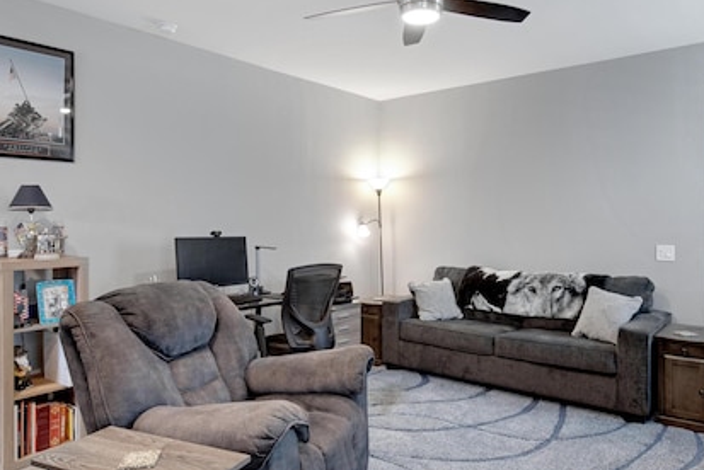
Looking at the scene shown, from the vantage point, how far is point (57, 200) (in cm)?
354

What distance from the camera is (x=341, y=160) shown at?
5583 mm

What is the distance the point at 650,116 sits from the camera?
13.5 feet

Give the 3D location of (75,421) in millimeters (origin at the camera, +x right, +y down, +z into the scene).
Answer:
(-1645, 1122, 3317)

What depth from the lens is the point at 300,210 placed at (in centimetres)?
515

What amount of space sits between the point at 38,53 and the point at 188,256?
62.3 inches

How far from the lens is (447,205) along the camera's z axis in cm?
544

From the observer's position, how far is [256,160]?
187 inches

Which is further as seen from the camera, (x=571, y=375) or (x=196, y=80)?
(x=196, y=80)

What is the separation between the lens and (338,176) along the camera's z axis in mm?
5548

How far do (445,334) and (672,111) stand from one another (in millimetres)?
2562

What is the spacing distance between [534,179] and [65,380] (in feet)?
13.1

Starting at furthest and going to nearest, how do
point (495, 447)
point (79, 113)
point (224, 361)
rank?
1. point (79, 113)
2. point (495, 447)
3. point (224, 361)

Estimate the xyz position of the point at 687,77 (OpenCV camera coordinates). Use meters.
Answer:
(2.65, -1.24, 3.91)

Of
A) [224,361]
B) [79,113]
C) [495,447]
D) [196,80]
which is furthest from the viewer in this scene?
[196,80]

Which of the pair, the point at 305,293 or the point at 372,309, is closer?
the point at 305,293

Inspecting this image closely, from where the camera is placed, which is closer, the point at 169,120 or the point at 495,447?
the point at 495,447

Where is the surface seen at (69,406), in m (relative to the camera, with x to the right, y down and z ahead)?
(-1.69, 1.03, 3.33)

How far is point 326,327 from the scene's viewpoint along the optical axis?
402 cm

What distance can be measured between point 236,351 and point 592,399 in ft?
8.02

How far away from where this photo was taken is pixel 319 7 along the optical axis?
134 inches

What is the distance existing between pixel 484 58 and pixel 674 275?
2354mm

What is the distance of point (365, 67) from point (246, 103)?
43.2 inches
